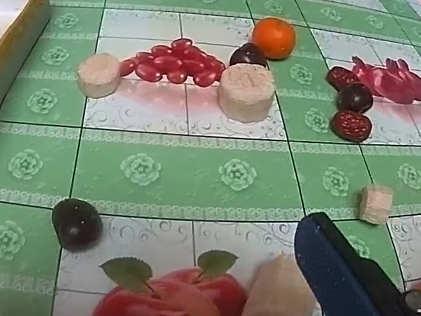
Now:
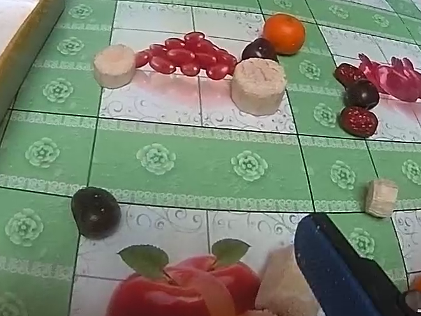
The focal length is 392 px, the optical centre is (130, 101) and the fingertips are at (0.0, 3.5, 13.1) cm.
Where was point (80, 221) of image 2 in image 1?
[61, 234]
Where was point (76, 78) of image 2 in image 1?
[60, 88]
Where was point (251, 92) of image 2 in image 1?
[237, 98]
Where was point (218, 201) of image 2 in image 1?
[204, 211]
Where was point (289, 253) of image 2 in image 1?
[280, 262]
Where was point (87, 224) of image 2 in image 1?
[68, 237]
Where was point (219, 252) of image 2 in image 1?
[205, 264]
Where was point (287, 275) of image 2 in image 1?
[276, 288]
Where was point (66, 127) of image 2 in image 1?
[49, 138]
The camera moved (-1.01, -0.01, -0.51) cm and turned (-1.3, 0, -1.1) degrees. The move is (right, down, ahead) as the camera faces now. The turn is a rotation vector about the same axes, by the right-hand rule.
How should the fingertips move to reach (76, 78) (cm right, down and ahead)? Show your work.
Match in image 1: (60, 88)
Lens distortion: small
Corrected for the turn = (60, 88) rotated by (1.3, 0, 1.1) degrees = (60, 78)
Disparity in x = 60 - 76 = -16 px
Pixels from centre = 60 - 130 = -70 px
Depth = (focal length · move right - pixels from centre · move ahead) / disparity = (392 · (-1.01) - (-70) · (-0.51)) / (-16) = (-395.92 - 35.7) / (-16) = -431.62 / (-16) = 27.0 cm
Right of the camera = (x - centre x) · depth / focal length = (76 - 130) · 27.0 / 392 = -3.7 cm
Down from the camera = (y - centre y) · depth / focal length = (78 - 101) · 27.0 / 392 = -1.6 cm
Offset = (right, down, depth) - fingertips = (-3.7, -1.6, 27.0) - (0.0, 3.5, 13.1) = (-3.7, -5.1, 13.9) cm
Between the fingers? no
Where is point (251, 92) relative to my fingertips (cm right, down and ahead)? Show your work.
Match in image 1: (237, 98)
Lens distortion: small
Corrected for the turn = (237, 98) rotated by (1.3, 0, 1.1) degrees = (237, 91)
Disparity in x = 237 - 251 = -14 px
Pixels from centre = 237 - 130 = 107 px
Depth = (focal length · move right - pixels from centre · move ahead) / disparity = (392 · (-1.01) - 107 · (-0.51)) / (-14) = (-395.92 - (-54.57)) / (-14) = -341.35 / (-14) = 24.4 cm
Right of the camera ≈ 7.7 cm
Down from the camera ≈ -0.6 cm
Offset = (right, down, depth) - fingertips = (7.7, -0.6, 24.4) - (0.0, 3.5, 13.1) = (7.7, -4.1, 11.3) cm
Between the fingers? no
